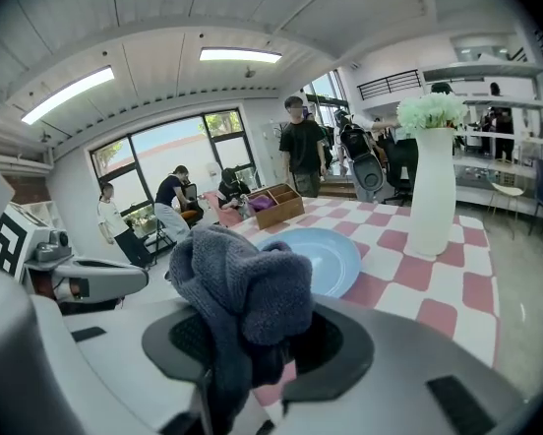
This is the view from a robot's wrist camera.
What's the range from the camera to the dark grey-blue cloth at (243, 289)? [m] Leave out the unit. 0.061
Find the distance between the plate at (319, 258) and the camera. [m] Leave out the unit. 0.318
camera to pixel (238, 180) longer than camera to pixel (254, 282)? yes
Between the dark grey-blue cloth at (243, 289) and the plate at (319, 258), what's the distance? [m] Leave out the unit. 0.289
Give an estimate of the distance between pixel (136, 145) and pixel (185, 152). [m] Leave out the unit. 1.080
